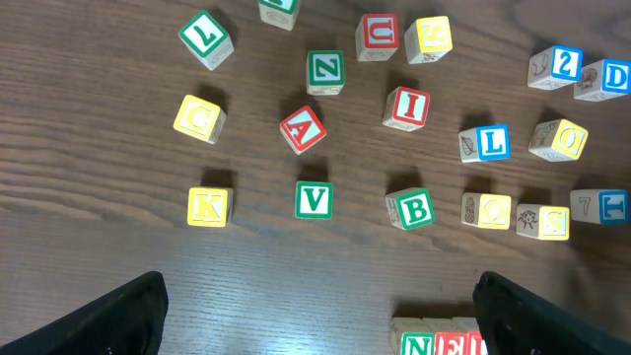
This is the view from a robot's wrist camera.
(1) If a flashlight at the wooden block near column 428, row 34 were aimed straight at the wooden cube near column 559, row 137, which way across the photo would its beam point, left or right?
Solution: Right.
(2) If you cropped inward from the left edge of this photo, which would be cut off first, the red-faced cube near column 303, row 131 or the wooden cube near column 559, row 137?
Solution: The red-faced cube.
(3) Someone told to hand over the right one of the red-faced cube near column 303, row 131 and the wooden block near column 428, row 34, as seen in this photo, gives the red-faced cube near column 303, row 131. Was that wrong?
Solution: Yes.
